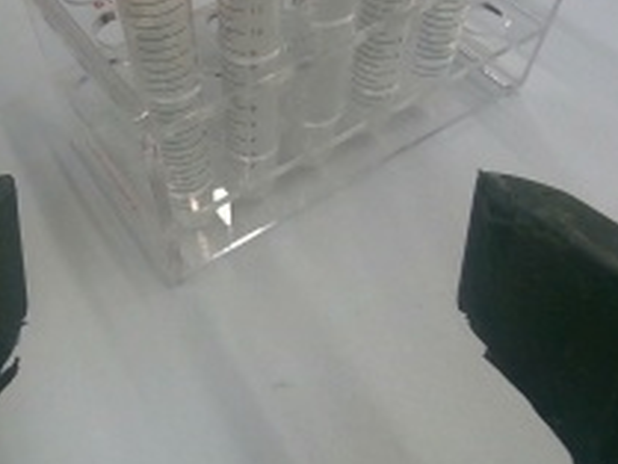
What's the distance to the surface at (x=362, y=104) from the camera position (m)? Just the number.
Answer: 0.211
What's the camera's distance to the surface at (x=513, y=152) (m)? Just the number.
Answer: 0.241
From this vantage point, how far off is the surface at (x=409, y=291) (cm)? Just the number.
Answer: 20.6
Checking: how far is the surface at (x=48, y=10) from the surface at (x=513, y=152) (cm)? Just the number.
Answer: 16.3
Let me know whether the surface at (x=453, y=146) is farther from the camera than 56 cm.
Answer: no
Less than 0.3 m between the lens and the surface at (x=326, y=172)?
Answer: yes
